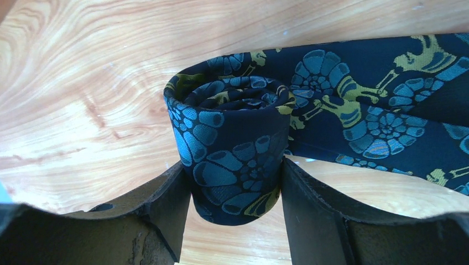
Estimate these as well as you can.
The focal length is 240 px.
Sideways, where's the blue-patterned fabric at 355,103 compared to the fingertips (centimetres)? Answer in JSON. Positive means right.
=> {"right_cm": 6.5}
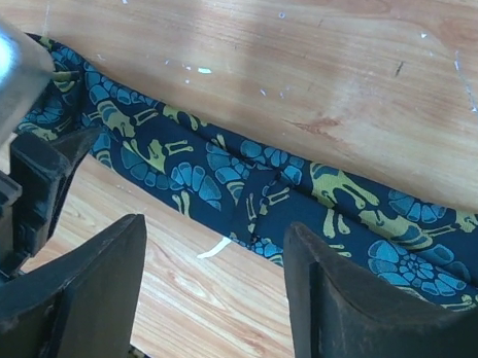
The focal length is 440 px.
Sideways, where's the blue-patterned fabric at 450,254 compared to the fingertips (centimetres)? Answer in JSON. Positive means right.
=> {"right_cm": 10.9}
